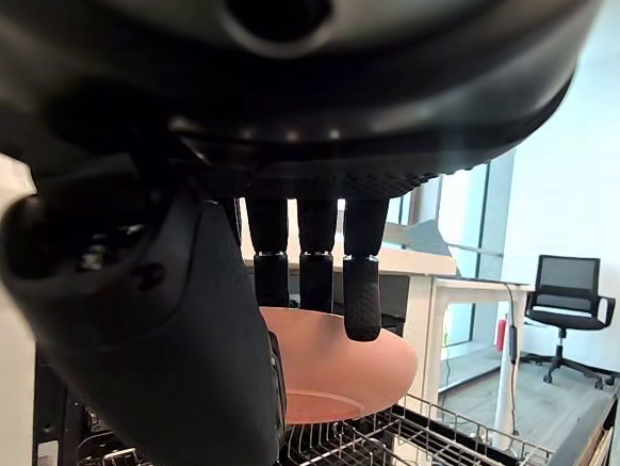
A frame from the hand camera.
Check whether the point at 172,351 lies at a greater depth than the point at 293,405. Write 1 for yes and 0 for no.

0

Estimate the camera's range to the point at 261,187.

75 millimeters

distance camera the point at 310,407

130 millimeters

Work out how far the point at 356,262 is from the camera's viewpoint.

132 millimeters

